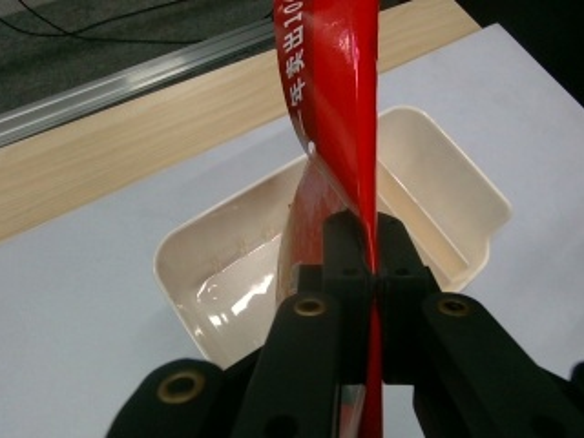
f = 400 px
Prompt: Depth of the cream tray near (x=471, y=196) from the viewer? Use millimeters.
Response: Around 311 millimeters.

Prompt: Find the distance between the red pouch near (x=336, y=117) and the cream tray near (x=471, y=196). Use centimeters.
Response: About 25.6 centimeters.

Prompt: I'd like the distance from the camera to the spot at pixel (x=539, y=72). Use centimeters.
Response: Somewhere near 48.5 centimeters.

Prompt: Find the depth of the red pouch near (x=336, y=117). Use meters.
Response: Depth: 0.094 meters.

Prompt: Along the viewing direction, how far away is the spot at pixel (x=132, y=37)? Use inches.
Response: That's 50.1 inches.

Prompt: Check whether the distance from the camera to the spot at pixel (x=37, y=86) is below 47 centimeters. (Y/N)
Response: N

